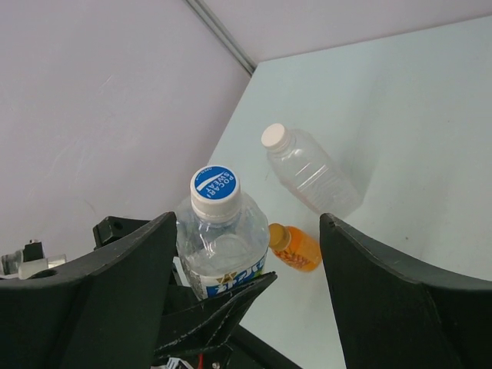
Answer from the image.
To bring the camera into contact with one of the large bottle @ x=303, y=167 or the white cap @ x=214, y=184, which needs less travel?
Answer:
The white cap.
Set down on a tray, which would leave less free space on it, the white cap @ x=214, y=184 or the large bottle @ x=303, y=167?
Answer:
The large bottle.
Holding which one near the lens would let the robot see less of the scene, the large bottle @ x=303, y=167 or the white cap @ x=214, y=184?
Answer:
The large bottle.
If the image's left-right axis were reversed, which side of the white cap @ x=214, y=184 would the large bottle @ x=303, y=167 be on: right or left?
Answer:
Left.
Should the photographer's focus distance for the white cap @ x=214, y=184 be set nearer or farther compared with that for the large bottle @ x=303, y=167?
Answer:
Nearer.
Does nudging the white cap @ x=214, y=184 toward the left edge of the picture mean closing in on the small orange bottle @ x=297, y=249 sideways?
Answer:
No.
